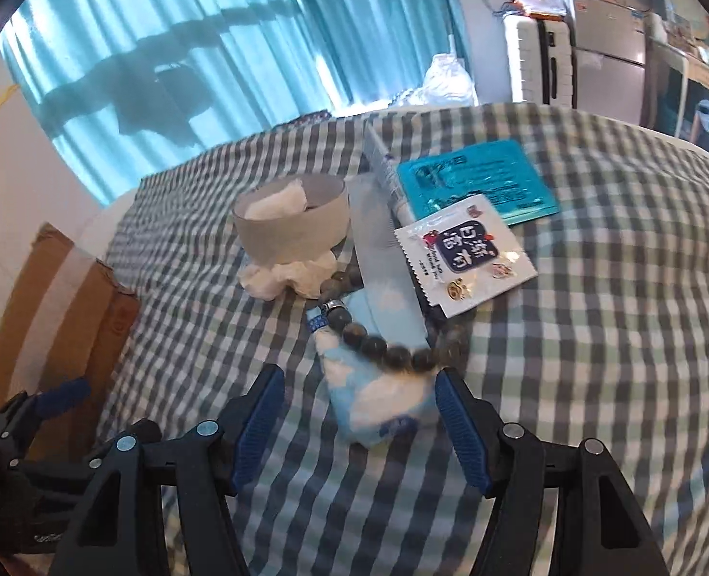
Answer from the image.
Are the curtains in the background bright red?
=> No, the curtains are turquoise blue.
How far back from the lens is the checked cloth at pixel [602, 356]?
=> From the viewpoint of this photo, the checked cloth at pixel [602, 356] is 106 millimeters away.
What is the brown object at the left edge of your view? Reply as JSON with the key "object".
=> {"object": "cardboard box"}
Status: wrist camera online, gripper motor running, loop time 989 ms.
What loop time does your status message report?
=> 989 ms
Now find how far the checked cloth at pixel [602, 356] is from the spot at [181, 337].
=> In the real scene, the spot at [181, 337] and the checked cloth at pixel [602, 356] are separated by 292 millimeters, point to point.
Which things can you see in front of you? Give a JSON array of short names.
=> ["checked cloth", "beaded bracelet", "pale blue packet with white patches", "white sachet with a dark label", "teal packet", "roll of tape", "crumpled white tissue", "cardboard box", "curtains", "white suitcase", "refrigerator", "gripper jaws"]
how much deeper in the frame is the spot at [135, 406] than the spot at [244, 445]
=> Along the optical axis, the spot at [135, 406] is offset behind the spot at [244, 445] by 124 millimeters.
